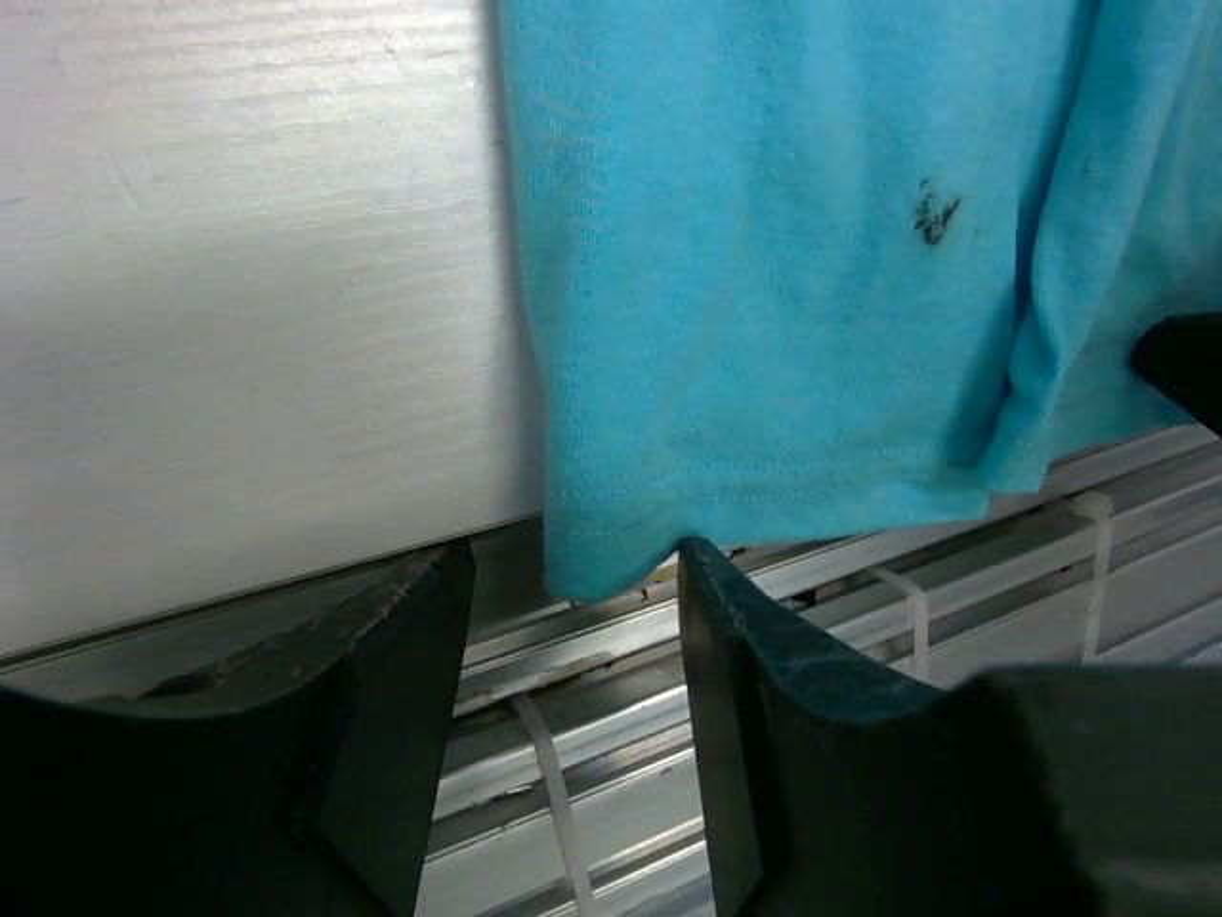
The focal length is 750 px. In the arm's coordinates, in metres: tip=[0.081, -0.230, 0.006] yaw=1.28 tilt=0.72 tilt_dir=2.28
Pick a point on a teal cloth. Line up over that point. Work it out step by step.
Teal cloth: pixel (854, 249)
Going straight down, the gripper lands at: (569, 550)
Error right in the picture: about 0.052 m
Error up in the picture: about 0.057 m
Picture right, in the arm's axes = (cos(yaw), sin(yaw)) = (cos(1.28), sin(1.28)) = (0.287, 0.958)
Picture up, in the arm's axes = (-sin(yaw), cos(yaw)) = (-0.958, 0.287)
Move = error right * picture right + error up * picture up = 0.052 * (0.287, 0.958) + 0.057 * (-0.958, 0.287) = (-0.040, 0.066) m
Goal = tip + move = (0.081, -0.230) + (-0.040, 0.066) = (0.041, -0.164) m
Length of the move = sqrt((-0.040)^2 + 0.066^2) = 0.077 m
Lined up already (within 0.02 m)? 0.077 >= 0.02, so no
